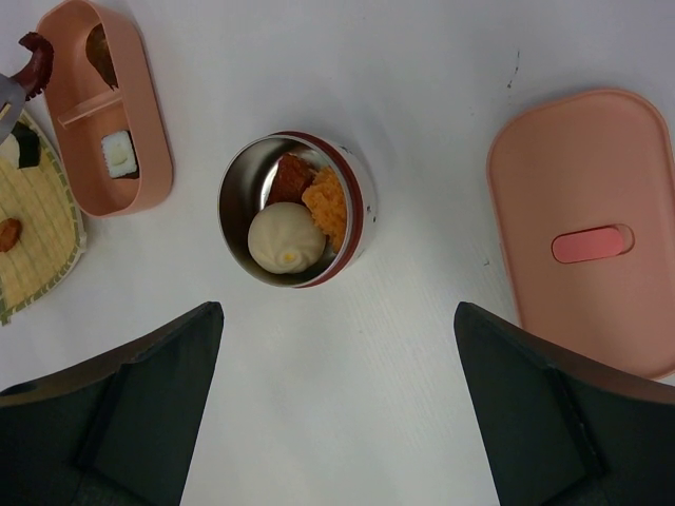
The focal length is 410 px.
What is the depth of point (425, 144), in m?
0.300
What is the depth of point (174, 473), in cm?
10.8
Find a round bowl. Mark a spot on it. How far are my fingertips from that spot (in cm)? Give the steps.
Where the fingertips would meet: at (336, 311), depth ~ 14.9 cm
Round bowl: at (251, 169), depth ~ 31.7 cm
Ahead = object depth - fingertip depth = 31.7 - 14.9 = 16.8 cm
Right of the fingertips ~ -6.8 cm
Down from the fingertips ~ -8.7 cm
Total distance = sqrt(ahead**2 + right**2 + down**2) = sqrt(16.8**2 + (-6.8)**2 + (-8.7)**2) = 20.1 cm
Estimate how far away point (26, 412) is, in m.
0.058
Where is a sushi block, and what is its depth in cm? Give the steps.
Pixel: (118, 147)
Opposite edges: (113, 132), (125, 177)
Apparent size = sqrt((125 - 113)**2 + (177 - 132)**2) = 47 px
True size ~ 4.2 cm
Depth = focal length * true size / apparent size = 410 * 4.2 / 47 = 36.6 cm
